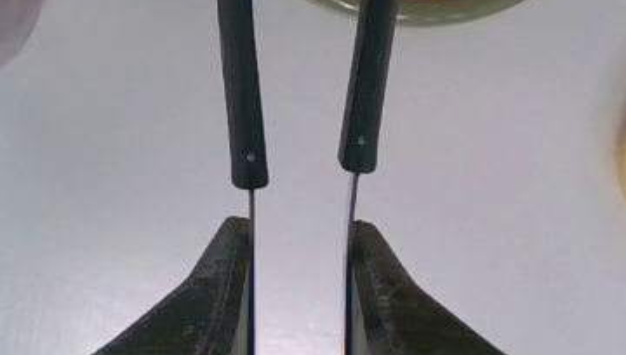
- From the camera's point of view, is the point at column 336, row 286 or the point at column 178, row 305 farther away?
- The point at column 336, row 286
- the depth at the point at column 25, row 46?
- 28.0 cm
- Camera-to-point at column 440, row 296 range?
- 31.3 cm
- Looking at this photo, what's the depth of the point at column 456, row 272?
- 31.0 cm
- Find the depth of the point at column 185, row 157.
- 29.3 cm
